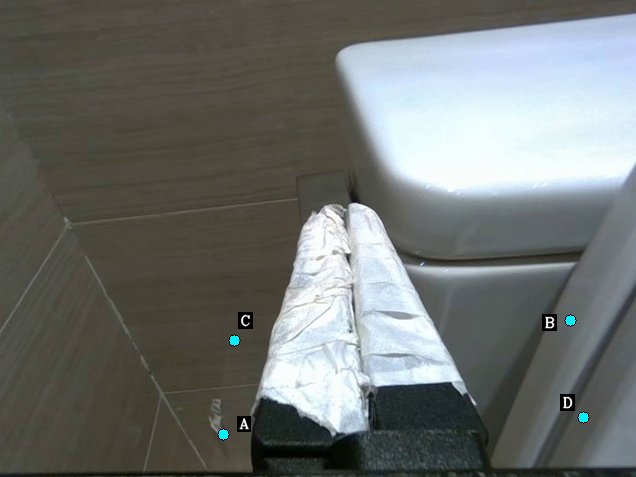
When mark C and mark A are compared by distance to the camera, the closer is mark C.
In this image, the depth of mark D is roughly 129 millimeters.
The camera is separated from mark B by 129 millimeters.
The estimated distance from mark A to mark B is 664 millimeters.
